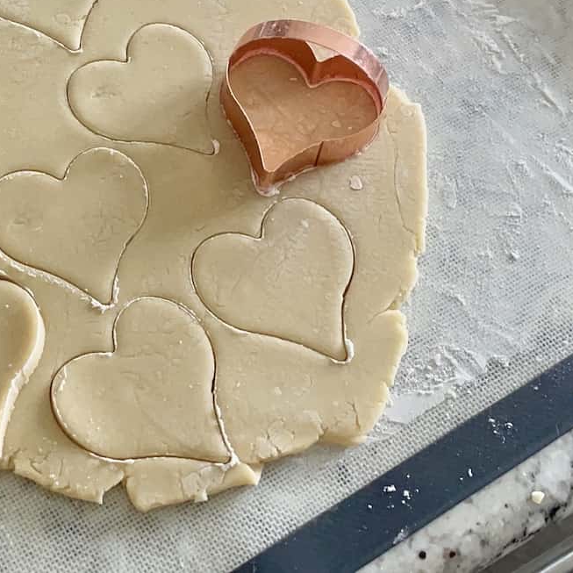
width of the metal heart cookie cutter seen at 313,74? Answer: The breadth of the metal heart cookie cutter seen at 313,74 is about 7.6 cm.
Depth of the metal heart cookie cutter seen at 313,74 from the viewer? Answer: From where the picture was taken, the metal heart cookie cutter seen at 313,74 is about 70.0 cm away.
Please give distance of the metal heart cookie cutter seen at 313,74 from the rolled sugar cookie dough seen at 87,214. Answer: Going straight from the metal heart cookie cutter seen at 313,74 to the rolled sugar cookie dough seen at 87,214 covers 12.8 cm.
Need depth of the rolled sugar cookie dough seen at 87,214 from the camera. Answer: The camera is separated from the rolled sugar cookie dough seen at 87,214 by 67.5 cm.
